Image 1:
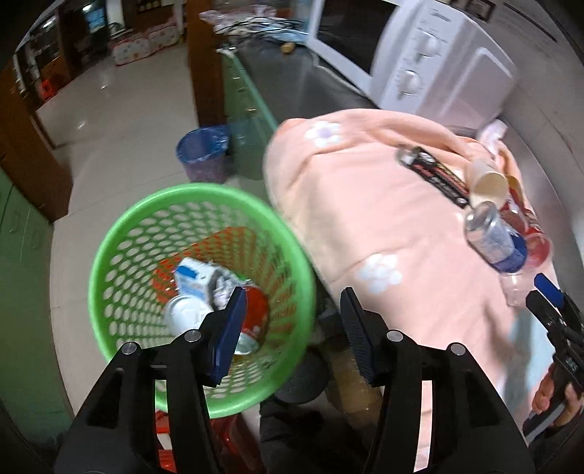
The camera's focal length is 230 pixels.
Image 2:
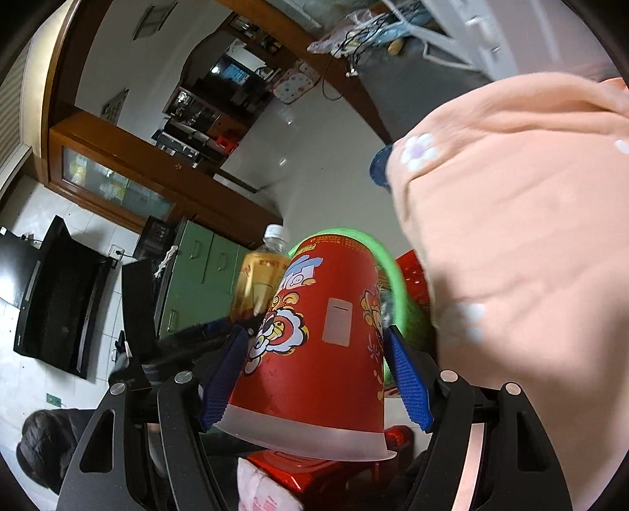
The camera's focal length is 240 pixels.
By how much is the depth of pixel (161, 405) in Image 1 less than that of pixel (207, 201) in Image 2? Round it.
51 in.

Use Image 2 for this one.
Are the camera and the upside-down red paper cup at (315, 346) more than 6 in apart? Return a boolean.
False

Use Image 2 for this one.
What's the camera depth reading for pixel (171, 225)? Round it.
57 in.

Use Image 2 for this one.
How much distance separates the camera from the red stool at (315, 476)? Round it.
18 in.

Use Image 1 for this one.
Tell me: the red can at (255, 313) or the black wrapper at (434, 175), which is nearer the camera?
The black wrapper.

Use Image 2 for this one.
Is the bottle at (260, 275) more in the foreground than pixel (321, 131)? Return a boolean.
True

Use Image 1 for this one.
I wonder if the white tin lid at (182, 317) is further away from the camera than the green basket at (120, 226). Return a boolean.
True

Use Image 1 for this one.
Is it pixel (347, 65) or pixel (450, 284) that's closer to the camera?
Pixel (450, 284).

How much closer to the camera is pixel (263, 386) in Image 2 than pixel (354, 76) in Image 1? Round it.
11 in.

